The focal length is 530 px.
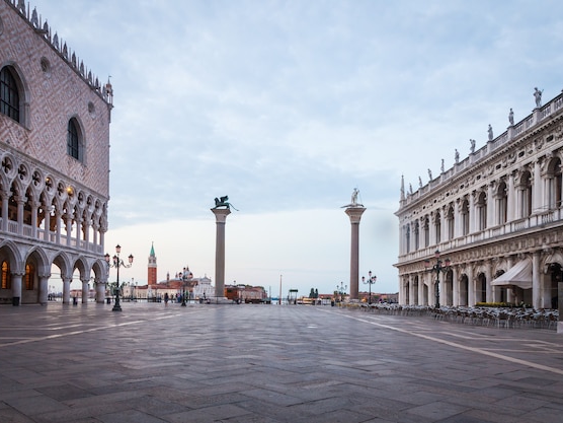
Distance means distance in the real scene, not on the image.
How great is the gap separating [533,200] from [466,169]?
34.1ft

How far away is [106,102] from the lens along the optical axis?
54.2 m

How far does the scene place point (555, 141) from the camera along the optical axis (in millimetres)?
28362

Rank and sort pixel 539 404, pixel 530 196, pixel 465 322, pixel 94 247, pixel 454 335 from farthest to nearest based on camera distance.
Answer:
pixel 94 247 → pixel 530 196 → pixel 465 322 → pixel 454 335 → pixel 539 404

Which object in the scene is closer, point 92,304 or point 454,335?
point 454,335

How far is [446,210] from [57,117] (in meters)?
33.1

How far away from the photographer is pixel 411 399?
19.5 feet

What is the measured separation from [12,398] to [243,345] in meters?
6.21

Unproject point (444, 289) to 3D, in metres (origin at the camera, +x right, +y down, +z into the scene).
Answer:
(13.81, 6.63, 45.25)

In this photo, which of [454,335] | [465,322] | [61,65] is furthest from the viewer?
[61,65]

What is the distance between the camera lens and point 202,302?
6616 centimetres

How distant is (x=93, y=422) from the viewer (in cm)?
472

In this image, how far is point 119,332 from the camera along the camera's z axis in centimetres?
1481

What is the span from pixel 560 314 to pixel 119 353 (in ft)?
52.2

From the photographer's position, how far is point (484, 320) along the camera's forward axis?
83.4ft

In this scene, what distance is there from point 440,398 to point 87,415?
376cm

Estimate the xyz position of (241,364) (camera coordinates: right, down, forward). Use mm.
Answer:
(-625, 2394, 8366)

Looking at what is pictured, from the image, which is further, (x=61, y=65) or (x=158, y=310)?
(x=61, y=65)

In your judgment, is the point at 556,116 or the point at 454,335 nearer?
the point at 454,335

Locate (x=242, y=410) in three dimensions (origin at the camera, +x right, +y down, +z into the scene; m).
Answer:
(-0.38, 1.94, 5.23)

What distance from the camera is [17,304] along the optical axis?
36203 mm

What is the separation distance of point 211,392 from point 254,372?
4.98ft

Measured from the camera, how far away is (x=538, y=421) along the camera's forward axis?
5036 mm
